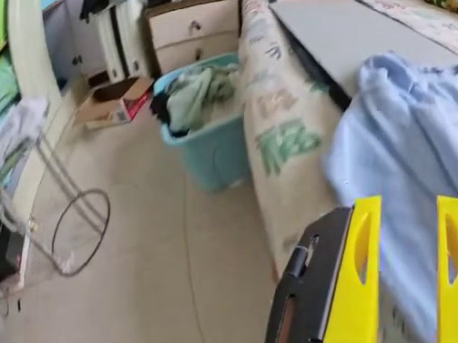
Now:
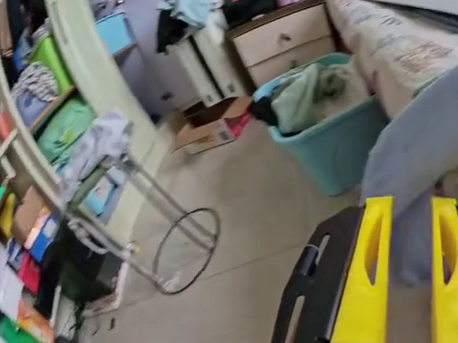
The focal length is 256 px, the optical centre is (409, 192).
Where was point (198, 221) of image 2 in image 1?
[91, 203]
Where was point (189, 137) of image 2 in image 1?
[90, 113]
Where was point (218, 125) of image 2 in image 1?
[118, 104]
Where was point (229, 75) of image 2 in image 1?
[137, 53]
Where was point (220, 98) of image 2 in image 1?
[124, 76]
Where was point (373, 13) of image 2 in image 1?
[268, 34]
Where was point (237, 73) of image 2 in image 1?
[144, 52]
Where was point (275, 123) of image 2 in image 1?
[167, 121]
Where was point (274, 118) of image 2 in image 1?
[167, 116]
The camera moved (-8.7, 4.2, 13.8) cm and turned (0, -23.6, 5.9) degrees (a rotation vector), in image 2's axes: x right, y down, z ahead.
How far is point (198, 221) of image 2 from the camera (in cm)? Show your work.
In image 1: (91, 203)
Lens distortion: too large to triangulate
Depth ≈ 79.3 cm
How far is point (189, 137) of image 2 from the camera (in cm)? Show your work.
In image 1: (90, 113)
Lens distortion: too large to triangulate
Depth ≈ 100.6 cm
